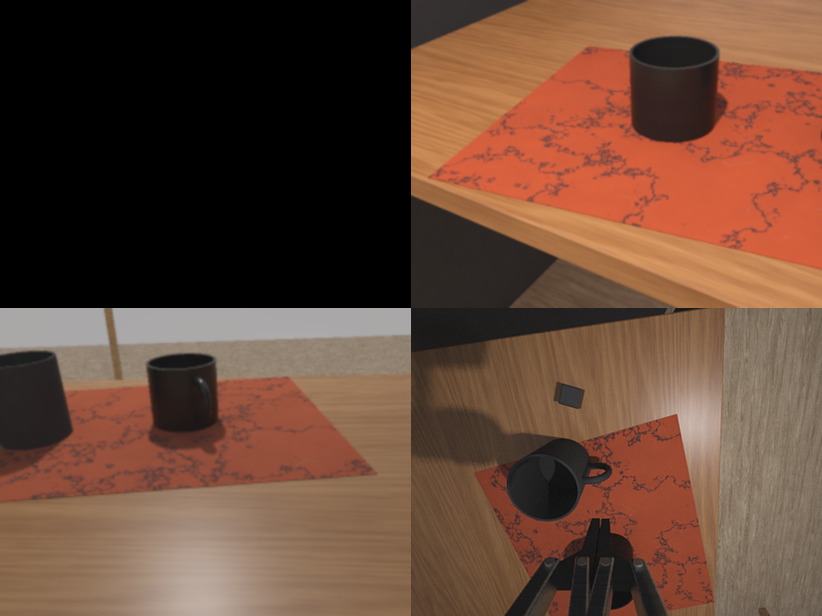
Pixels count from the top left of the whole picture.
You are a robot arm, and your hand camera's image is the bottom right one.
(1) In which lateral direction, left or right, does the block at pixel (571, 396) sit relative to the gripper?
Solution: Left for the block at pixel (571, 396).
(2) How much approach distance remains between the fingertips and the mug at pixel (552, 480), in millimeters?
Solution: 193 mm forward.
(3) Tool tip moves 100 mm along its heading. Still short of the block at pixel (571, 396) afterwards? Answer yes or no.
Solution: Yes.
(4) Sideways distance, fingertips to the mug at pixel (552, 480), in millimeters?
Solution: 98 mm to the left.
